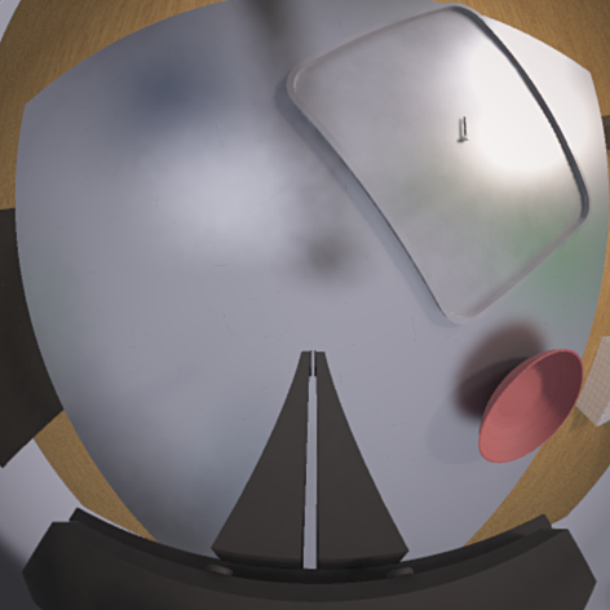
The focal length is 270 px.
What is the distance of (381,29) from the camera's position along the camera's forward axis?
0.161 m

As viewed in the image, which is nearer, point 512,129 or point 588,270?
point 512,129

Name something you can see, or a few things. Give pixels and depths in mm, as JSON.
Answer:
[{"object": "tray", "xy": [424, 163], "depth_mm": 211}, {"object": "bowl", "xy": [530, 405], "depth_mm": 281}]

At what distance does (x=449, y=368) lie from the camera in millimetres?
276

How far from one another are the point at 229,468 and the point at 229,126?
45.6cm

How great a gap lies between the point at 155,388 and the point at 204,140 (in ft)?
1.030

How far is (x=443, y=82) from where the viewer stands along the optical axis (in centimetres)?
18.0

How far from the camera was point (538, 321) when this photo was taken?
0.248 m

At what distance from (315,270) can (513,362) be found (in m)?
0.277

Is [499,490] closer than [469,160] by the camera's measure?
No

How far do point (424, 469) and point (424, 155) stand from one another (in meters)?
0.417

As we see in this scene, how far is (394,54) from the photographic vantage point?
17.6cm

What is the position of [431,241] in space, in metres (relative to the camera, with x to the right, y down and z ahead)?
(0.120, -0.061, 0.233)

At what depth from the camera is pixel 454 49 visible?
0.533ft

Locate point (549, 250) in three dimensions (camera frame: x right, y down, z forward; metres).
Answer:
(0.283, -0.064, 0.216)

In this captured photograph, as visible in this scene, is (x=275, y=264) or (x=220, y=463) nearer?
(x=275, y=264)

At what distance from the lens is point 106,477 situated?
0.446 m

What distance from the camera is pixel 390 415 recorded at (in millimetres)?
301
